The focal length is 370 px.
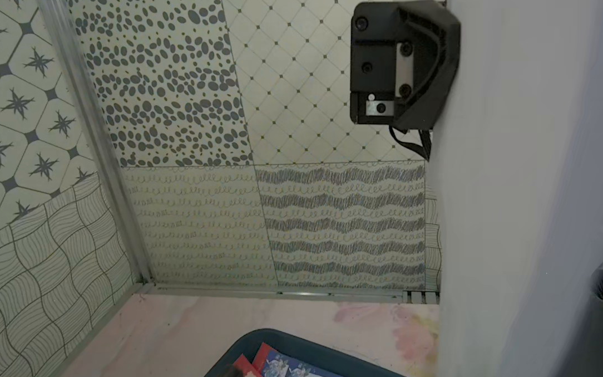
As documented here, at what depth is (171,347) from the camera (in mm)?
763

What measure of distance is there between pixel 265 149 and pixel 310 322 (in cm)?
33.6

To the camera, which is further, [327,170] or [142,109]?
[142,109]

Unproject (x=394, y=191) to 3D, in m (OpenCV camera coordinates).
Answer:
(0.193, 0.004, 0.748)

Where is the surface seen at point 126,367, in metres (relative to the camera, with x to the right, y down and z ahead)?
(-0.309, 0.300, 0.740)

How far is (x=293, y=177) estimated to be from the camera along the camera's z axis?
2.610ft

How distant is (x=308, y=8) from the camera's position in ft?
2.109

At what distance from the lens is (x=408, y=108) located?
7.29 inches

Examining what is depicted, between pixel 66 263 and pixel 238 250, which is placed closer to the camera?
pixel 66 263

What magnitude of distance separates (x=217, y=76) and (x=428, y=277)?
59.4 centimetres

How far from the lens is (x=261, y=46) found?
2.284ft

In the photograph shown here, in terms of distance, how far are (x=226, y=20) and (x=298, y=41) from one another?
13.6cm

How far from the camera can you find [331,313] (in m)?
0.762

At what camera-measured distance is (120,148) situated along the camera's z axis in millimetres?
882

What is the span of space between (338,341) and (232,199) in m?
0.364

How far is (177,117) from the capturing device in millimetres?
808

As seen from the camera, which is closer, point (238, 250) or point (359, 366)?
point (359, 366)
